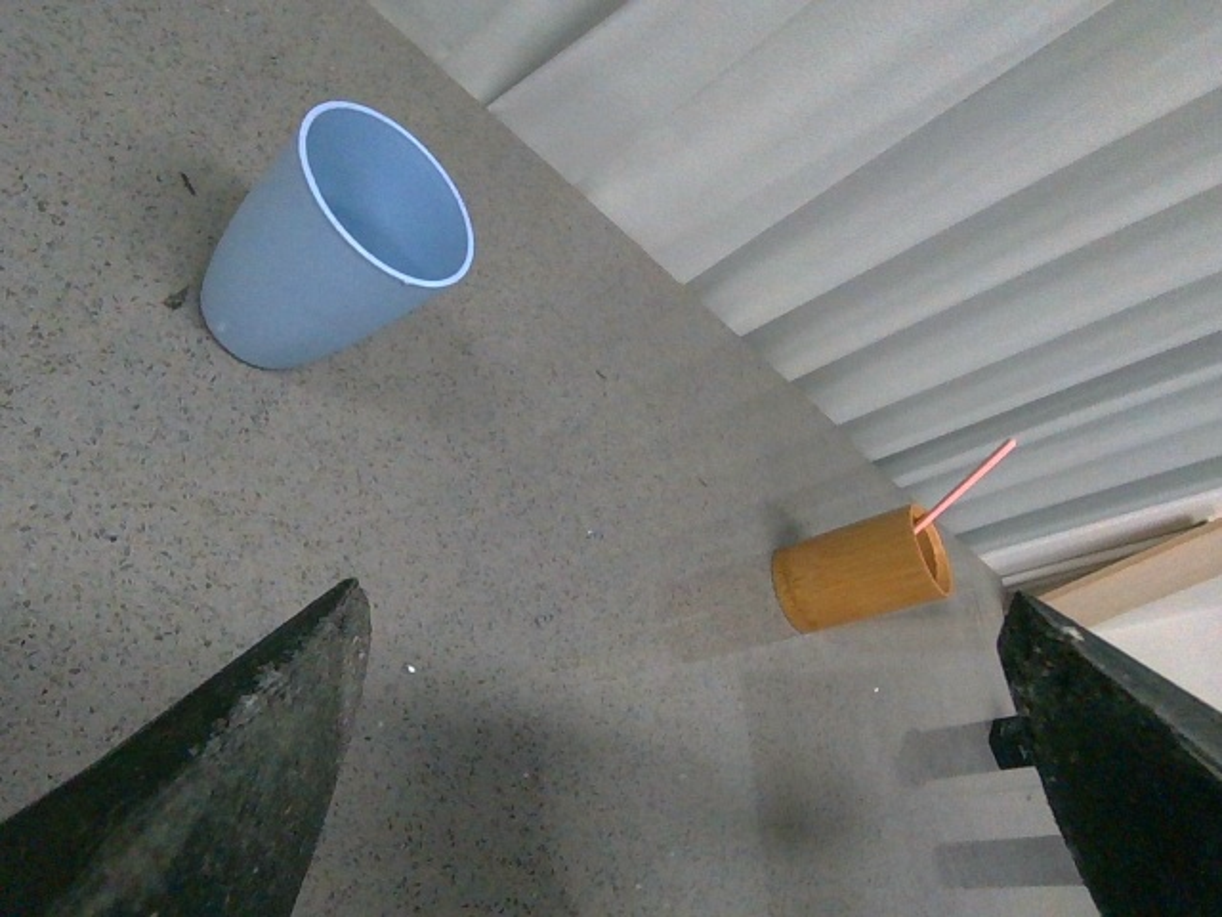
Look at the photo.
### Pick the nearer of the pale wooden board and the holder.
the holder

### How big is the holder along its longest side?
5.7 inches

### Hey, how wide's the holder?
2.9 inches

